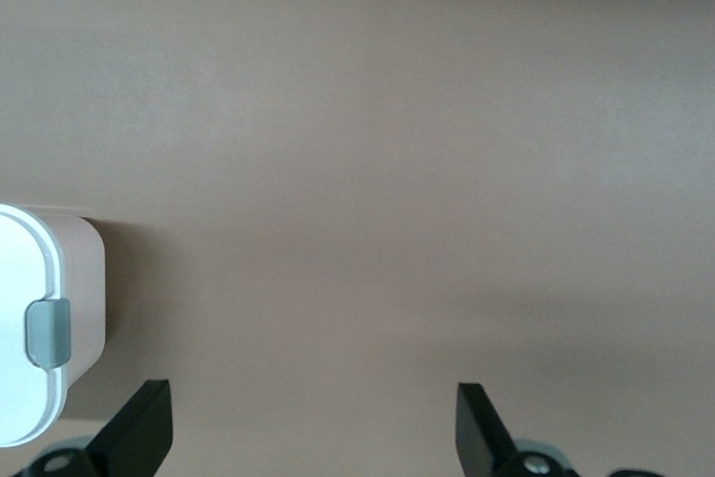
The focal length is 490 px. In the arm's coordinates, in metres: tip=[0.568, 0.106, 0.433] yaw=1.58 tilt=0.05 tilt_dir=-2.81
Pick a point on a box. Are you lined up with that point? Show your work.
Box: pixel (10, 325)
Where the gripper would land: (346, 245)
Error right in the image ~ -0.312 m
Error up in the image ~ -0.053 m
Image right, in the arm's axes = (cos(yaw), sin(yaw)) = (cos(1.58), sin(1.58)) = (-0.009, 1.000)
Image up, in the arm's axes = (-sin(yaw), cos(yaw)) = (-1.000, -0.009)
Move = error right * image right + error up * image up = -0.312 * (-0.009, 1.000) + (-0.053) * (-1.000, -0.009) = (0.056, -0.312) m
Target = tip + move = (0.568, 0.106) + (0.056, -0.312) = (0.624, -0.206) m
Distance to move = sqrt(0.056**2 + (-0.312)**2) = 0.317 m
Lined up (within 0.02 m)? 0.317 >= 0.02, so no
